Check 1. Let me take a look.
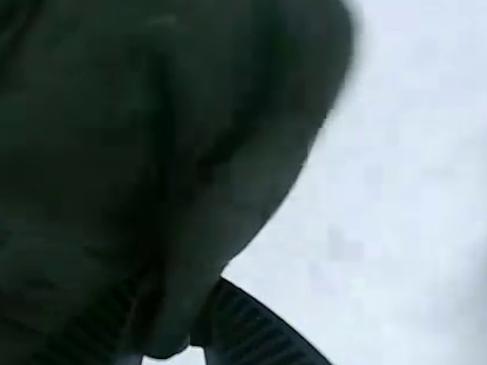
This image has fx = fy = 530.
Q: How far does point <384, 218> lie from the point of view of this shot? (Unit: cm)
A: about 19.1 cm
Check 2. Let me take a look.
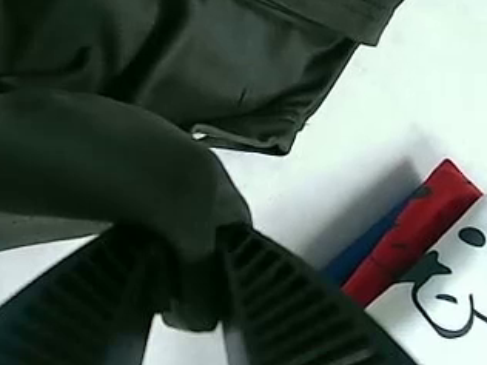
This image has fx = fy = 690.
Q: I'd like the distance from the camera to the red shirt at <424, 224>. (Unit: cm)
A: about 31.1 cm
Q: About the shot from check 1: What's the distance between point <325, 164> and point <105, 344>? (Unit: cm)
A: about 10.9 cm
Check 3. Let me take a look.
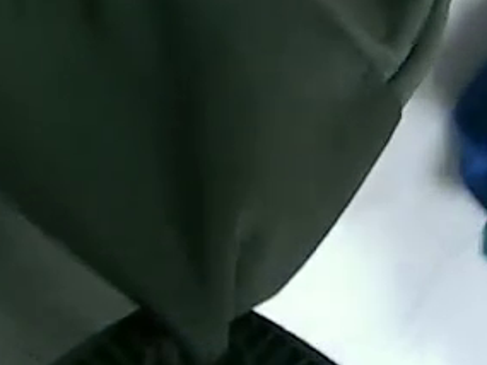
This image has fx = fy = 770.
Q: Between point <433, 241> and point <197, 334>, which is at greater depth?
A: point <433, 241>
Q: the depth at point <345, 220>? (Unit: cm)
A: about 23.2 cm
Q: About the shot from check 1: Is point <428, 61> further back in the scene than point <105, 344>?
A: yep
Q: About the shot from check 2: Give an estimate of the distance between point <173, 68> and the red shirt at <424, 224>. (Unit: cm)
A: about 13.0 cm
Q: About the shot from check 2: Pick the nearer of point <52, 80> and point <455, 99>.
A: point <52, 80>
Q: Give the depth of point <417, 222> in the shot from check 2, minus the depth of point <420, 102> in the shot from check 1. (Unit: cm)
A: 12.9 cm
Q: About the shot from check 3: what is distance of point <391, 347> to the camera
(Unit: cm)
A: about 24.1 cm
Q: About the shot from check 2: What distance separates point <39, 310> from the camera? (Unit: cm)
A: about 10.3 cm
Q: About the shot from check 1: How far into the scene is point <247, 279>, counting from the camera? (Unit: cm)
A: about 19.5 cm
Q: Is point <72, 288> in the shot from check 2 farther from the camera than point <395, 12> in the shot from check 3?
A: nope
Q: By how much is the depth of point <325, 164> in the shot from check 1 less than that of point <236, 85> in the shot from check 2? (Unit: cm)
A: 12.1 cm
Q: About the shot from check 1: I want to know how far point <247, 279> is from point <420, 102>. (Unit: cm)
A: about 8.6 cm
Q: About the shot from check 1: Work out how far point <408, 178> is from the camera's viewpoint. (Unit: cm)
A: about 18.8 cm
